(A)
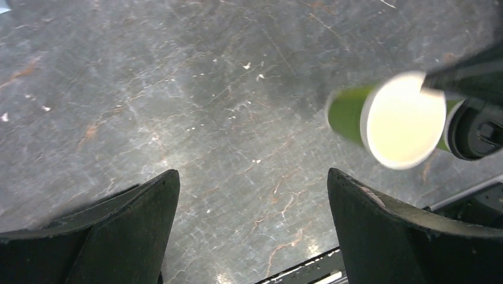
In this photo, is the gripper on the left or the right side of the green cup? left
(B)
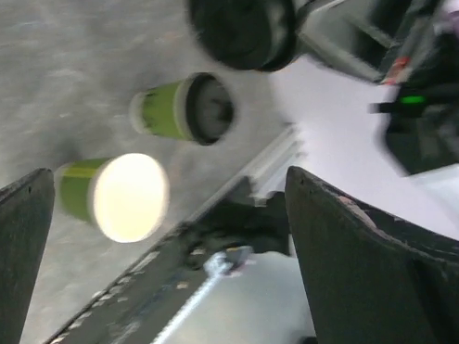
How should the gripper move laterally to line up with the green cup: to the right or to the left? left
